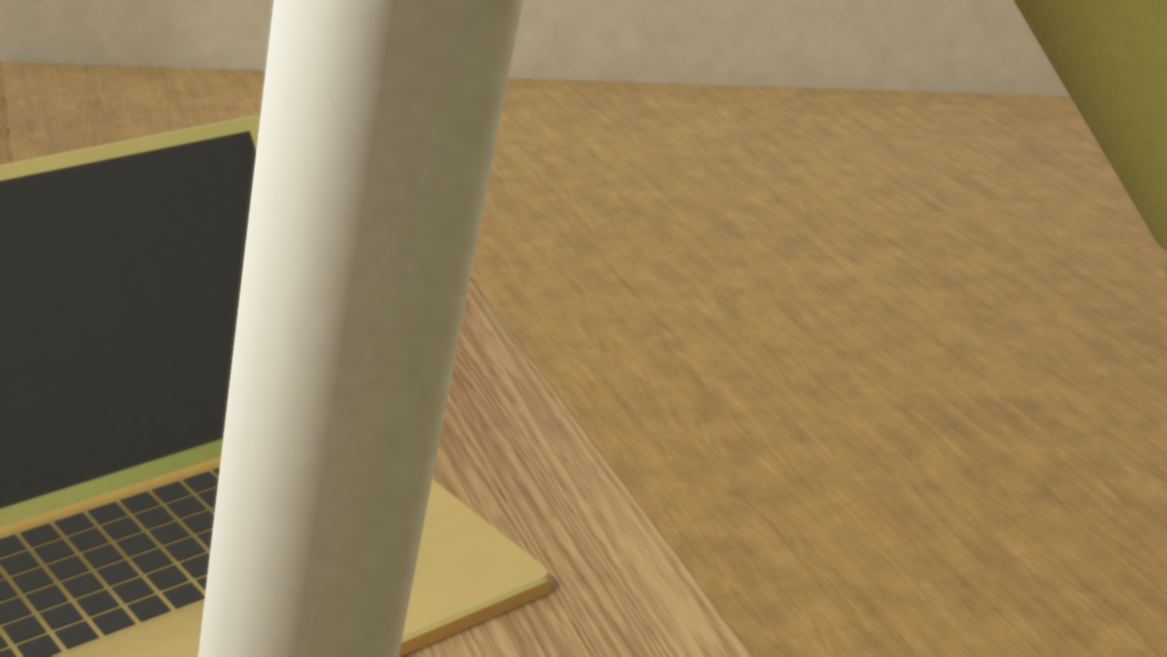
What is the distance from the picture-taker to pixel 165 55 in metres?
3.984

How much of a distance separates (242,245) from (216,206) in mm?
28

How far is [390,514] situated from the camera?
34.6 centimetres

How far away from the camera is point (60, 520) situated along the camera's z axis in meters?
0.890

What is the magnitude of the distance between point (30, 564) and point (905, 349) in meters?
2.051

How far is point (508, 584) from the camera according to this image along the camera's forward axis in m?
0.851

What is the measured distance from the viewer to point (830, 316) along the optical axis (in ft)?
9.299

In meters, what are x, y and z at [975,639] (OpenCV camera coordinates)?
(0.485, 0.384, 2.011)

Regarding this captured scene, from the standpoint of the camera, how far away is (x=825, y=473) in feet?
7.735

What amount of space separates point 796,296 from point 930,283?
26.4cm

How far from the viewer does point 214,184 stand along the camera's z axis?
98.4 centimetres

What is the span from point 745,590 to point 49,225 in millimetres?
1331

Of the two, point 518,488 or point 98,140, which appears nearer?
point 518,488

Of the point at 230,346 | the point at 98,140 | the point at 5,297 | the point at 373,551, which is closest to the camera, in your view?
the point at 373,551

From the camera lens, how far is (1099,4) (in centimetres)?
28.5

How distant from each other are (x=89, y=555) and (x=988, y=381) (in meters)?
1.994

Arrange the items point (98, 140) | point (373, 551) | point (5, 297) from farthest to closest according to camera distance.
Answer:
1. point (98, 140)
2. point (5, 297)
3. point (373, 551)

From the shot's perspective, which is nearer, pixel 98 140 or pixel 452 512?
pixel 452 512

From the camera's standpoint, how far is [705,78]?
13.125ft

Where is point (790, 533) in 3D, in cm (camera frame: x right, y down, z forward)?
(28.2, 27.9, 221.2)

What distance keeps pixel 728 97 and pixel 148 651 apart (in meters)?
3.259

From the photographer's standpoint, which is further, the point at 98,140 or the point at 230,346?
the point at 98,140

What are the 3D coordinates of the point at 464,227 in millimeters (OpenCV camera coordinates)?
(-23, -20, 320)
